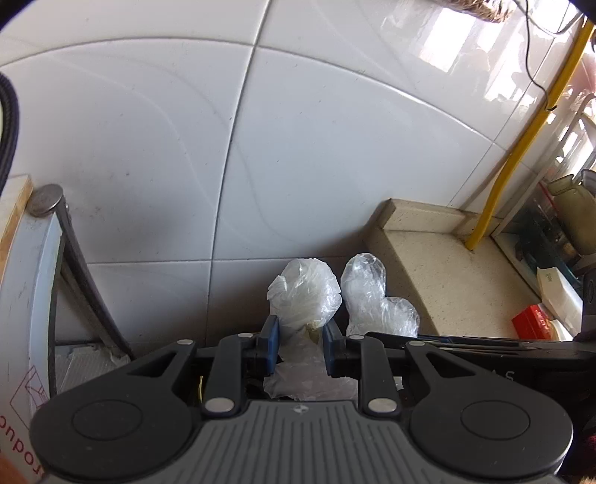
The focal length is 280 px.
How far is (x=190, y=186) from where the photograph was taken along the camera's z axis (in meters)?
0.235

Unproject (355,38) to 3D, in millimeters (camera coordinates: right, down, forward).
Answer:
(42, -168, 161)

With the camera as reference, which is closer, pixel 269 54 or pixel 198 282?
pixel 269 54

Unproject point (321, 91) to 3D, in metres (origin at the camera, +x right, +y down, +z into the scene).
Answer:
(0.017, -0.135, 0.195)

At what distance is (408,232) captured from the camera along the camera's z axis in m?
0.365

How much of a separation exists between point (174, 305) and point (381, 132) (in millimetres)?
354

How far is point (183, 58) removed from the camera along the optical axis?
0.143m

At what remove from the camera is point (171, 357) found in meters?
0.083

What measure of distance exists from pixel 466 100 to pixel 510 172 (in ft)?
0.558

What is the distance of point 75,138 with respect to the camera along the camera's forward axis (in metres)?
0.152

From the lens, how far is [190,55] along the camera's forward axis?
143 mm

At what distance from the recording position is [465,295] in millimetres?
321

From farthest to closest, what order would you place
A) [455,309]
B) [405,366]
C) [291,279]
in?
1. [455,309]
2. [291,279]
3. [405,366]

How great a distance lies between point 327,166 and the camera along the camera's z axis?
0.868 feet

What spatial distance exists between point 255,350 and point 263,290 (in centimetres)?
31.5

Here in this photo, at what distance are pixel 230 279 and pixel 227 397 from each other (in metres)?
0.314

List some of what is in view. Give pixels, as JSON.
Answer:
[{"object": "dish rack", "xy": [566, 209]}]

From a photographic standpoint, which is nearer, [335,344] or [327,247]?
[335,344]
